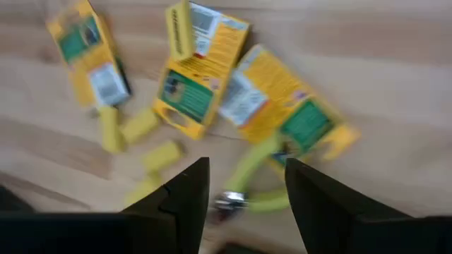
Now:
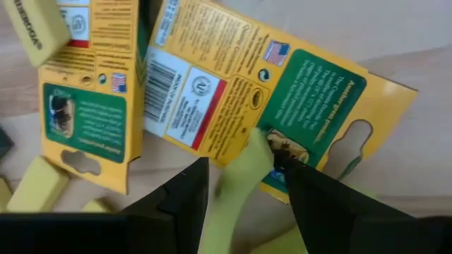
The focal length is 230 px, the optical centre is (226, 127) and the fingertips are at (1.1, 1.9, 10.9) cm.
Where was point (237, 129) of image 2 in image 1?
[267, 126]
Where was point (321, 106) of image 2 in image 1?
[312, 128]
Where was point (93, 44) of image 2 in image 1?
[206, 59]
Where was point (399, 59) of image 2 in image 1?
[358, 116]
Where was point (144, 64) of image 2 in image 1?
[230, 78]
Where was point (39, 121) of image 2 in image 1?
[156, 87]
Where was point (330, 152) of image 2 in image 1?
[311, 153]
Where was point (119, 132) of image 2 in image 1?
[204, 108]
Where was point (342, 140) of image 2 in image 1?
[318, 147]
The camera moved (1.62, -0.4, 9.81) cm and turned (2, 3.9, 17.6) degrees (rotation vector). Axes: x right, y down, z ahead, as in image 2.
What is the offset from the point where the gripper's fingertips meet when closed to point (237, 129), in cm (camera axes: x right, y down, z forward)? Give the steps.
In image 1: (267, 126)
Lens distortion: small
Without the rotation = (267, 126) rotated by (-2, -3.9, -17.6) degrees = (250, 124)
Disparity in x = 250 - 237 = 13 px
Pixels from centre = 250 - 226 = 24 px
Depth = (focal length * move right - pixels from centre * move ahead) / disparity = (230 * 1.62 - 24 * 9.81) / 13 = (372.6 - 235.44) / 13 = 137.16 / 13 = 10.6 cm
Right of the camera = (x - centre x) * depth / focal length = (237 - 226) * 10.6 / 230 = 0.5 cm
Down from the camera = (y - centre y) * depth / focal length = (129 - 127) * 10.6 / 230 = 0.1 cm
From the fingertips = (right, down, depth) - fingertips = (0.5, 0.1, 10.6) - (1.1, 1.9, 10.9) = (-0.6, -1.8, -0.3) cm
Between the fingers? maybe
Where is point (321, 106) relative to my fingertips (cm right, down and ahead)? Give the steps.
In image 1: (312, 128)
Lens distortion: small
Without the rotation = (312, 128) rotated by (-2, -3.9, -17.6) degrees = (292, 113)
Disparity in x = 292 - 321 = -29 px
Pixels from centre = 292 - 226 = 66 px
Depth = (focal length * move right - pixels from centre * move ahead) / disparity = (230 * 1.62 - 66 * 9.81) / (-29) = (372.6 - 647.46) / (-29) = -274.86 / (-29) = 9.5 cm
Right of the camera = (x - centre x) * depth / focal length = (321 - 226) * 9.5 / 230 = 3.9 cm
Down from the camera = (y - centre y) * depth / focal length = (106 - 127) * 9.5 / 230 = -0.9 cm
From the fingertips = (right, down, depth) - fingertips = (3.9, -0.9, 9.5) - (1.1, 1.9, 10.9) = (2.8, -2.8, -1.4) cm
Between the fingers? no
